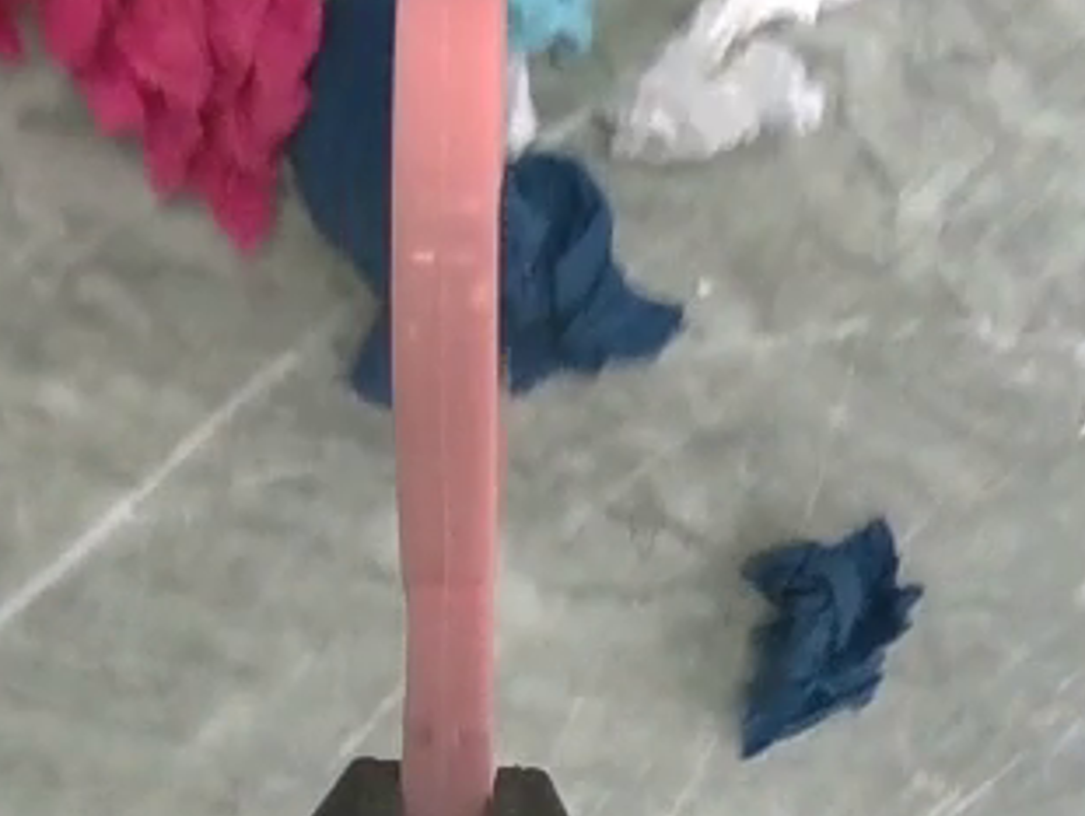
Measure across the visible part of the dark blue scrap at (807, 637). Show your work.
Real span ~ 3.7 cm
Edges: (757, 637), (901, 637)
Apparent span = 901 - 757 = 144 px
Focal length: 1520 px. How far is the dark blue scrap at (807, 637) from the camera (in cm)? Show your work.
Depth = focal length * real span / apparent span = 1520 * 3.7 / 144 = 39.1 cm
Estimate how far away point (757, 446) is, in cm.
35.1
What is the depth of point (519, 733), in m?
0.35
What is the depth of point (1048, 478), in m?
0.40
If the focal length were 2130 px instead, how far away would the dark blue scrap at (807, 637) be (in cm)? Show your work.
Depth = focal length * real span / apparent span = 2130 * 3.7 / 144 = 54.7 cm
